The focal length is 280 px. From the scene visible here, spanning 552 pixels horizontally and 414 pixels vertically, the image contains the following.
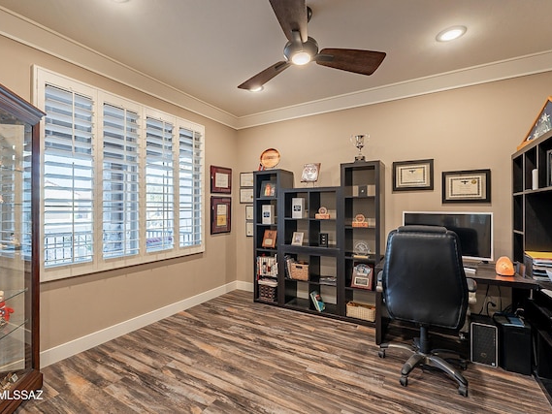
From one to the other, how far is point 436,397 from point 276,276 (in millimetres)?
2182

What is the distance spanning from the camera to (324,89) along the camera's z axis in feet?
11.3

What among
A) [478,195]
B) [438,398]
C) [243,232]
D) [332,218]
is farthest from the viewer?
[243,232]

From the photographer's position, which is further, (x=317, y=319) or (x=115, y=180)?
(x=317, y=319)

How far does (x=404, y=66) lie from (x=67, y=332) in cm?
410

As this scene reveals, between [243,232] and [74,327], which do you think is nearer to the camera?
[74,327]

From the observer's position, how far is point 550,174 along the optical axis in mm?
2084

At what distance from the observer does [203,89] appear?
344 cm

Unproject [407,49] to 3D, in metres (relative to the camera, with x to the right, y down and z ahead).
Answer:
(1.21, -1.45, 2.60)

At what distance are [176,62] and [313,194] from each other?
222 cm

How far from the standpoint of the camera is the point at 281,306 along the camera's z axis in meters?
3.73

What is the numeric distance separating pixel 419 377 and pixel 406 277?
0.84 m

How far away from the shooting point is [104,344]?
266cm

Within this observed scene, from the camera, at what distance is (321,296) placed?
3.83 metres

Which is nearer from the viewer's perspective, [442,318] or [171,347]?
[442,318]

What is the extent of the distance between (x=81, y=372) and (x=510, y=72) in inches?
187

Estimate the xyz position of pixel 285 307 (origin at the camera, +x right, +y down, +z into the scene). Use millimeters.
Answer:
(126, 1339, 3704)

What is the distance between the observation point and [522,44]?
252cm

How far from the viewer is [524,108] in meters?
2.80

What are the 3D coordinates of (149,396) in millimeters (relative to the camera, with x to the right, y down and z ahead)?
(-896, 1342, 1953)

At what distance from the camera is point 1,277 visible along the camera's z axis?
191 centimetres

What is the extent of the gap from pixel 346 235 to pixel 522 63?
240cm

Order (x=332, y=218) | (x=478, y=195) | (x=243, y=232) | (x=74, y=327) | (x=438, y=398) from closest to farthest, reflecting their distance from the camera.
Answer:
(x=438, y=398) < (x=74, y=327) < (x=478, y=195) < (x=332, y=218) < (x=243, y=232)
